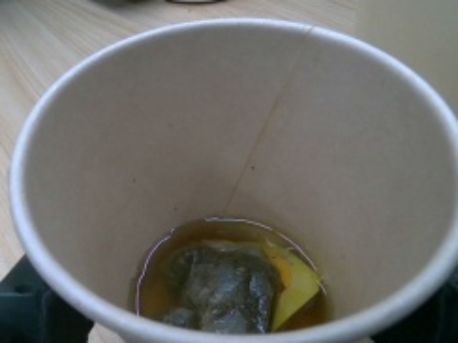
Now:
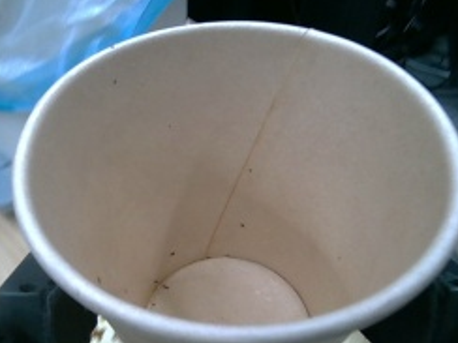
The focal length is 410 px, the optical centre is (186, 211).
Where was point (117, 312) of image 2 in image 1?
on the gripper
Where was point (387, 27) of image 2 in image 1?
out of view
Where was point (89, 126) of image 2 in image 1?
moved
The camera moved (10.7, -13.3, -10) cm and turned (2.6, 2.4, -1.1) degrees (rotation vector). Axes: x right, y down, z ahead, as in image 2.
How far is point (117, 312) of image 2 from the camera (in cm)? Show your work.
Same point in image 1: it moves with the camera, so can't triangulate
Depth by eye ≈ 4.9 cm
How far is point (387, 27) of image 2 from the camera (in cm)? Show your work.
Same point in image 1: out of view, so can't triangulate
Depth by eye ≈ 163.7 cm
